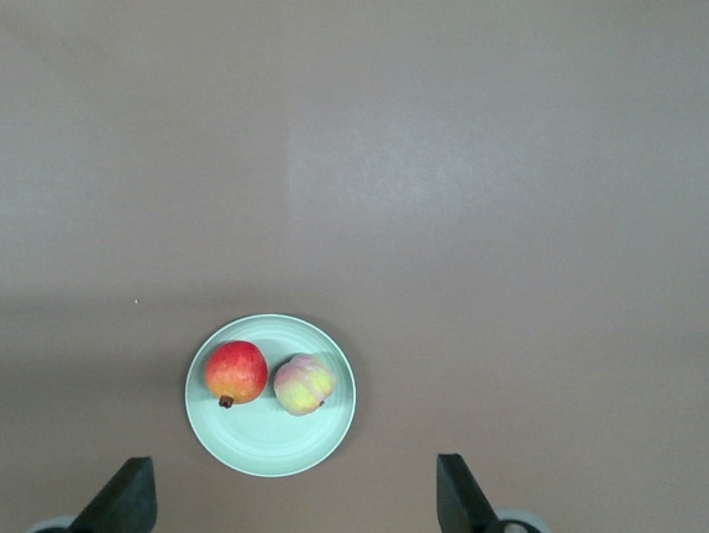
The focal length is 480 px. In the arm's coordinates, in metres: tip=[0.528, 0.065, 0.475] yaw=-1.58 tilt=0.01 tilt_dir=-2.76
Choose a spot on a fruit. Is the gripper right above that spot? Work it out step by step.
Fruit: pixel (235, 374)
Spot straight below the gripper: (314, 289)
Offset right in the image ≈ -0.095 m
Offset up in the image ≈ -0.093 m
Image right, in the arm's axes = (cos(yaw), sin(yaw)) = (cos(-1.58), sin(-1.58)) = (-0.009, -1.000)
Image up, in the arm's axes = (-sin(yaw), cos(yaw)) = (1.000, -0.009)
Move = offset right × image right + offset up × image up = -0.095 × (-0.009, -1.000) + (-0.093) × (1.000, -0.009) = (-0.092, 0.096) m
New position = tip + move = (0.528, 0.065) + (-0.092, 0.096) = (0.436, 0.161) m
Distance to move = √((-0.092)² + 0.096²) = 0.133 m
Lined up (within 0.02 m)? 0.133 ≥ 0.02, so no
